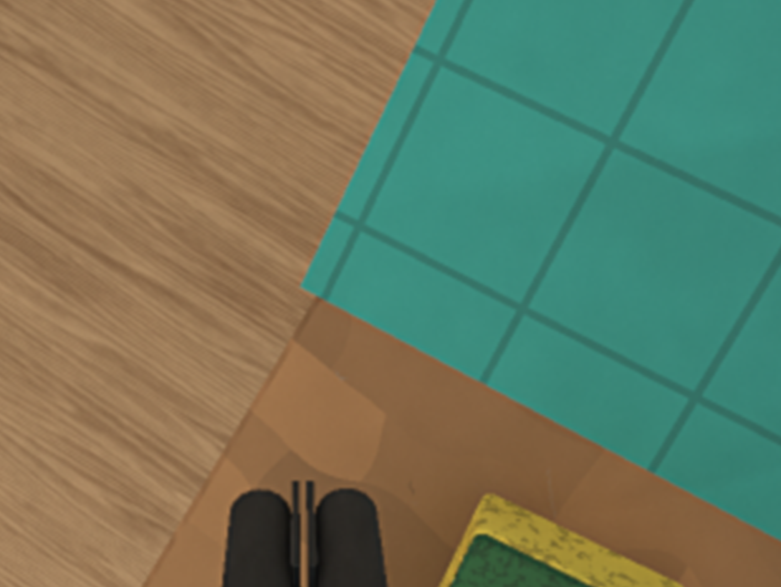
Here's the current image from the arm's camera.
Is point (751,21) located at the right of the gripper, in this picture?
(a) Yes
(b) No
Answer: (a) Yes
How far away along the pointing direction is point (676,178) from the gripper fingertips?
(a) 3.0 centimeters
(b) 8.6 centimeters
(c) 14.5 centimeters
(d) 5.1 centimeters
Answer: (c) 14.5 centimeters
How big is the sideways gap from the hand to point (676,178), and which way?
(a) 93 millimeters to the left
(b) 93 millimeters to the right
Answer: (b) 93 millimeters to the right
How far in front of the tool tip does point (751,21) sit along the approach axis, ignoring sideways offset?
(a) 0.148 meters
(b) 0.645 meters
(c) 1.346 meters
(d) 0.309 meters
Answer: (a) 0.148 meters
